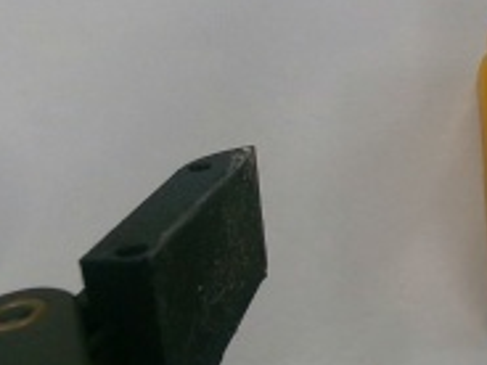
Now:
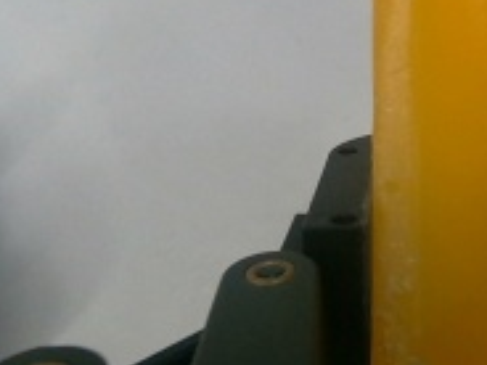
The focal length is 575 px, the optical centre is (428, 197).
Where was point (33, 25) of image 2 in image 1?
out of view
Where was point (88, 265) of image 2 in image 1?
out of view
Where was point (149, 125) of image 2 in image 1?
[63, 116]
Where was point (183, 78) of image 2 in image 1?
[99, 75]
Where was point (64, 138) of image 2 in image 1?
out of view
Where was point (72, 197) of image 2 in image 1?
out of view
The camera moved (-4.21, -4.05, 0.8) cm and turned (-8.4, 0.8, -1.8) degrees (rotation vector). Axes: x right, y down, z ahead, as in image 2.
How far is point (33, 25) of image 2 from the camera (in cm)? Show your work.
In image 1: out of view, so can't triangulate
Depth ≈ 19.8 cm
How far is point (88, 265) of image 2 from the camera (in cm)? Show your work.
In image 1: out of view, so can't triangulate
Depth ≈ 18.6 cm
